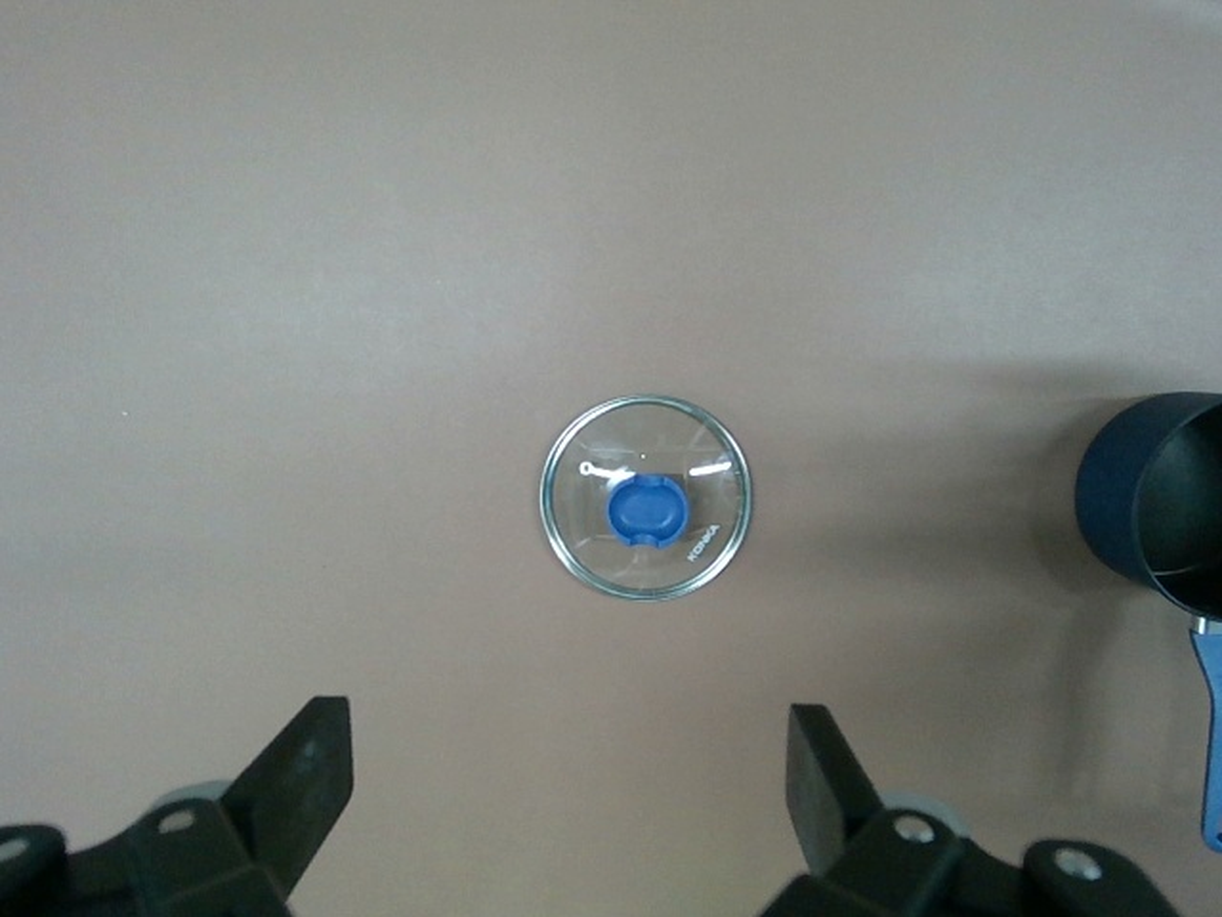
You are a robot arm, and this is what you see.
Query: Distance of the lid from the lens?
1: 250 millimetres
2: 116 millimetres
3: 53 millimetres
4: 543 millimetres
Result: 4
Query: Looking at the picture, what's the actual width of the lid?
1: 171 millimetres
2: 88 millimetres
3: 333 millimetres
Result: 1
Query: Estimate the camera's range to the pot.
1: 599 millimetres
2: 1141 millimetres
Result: 1
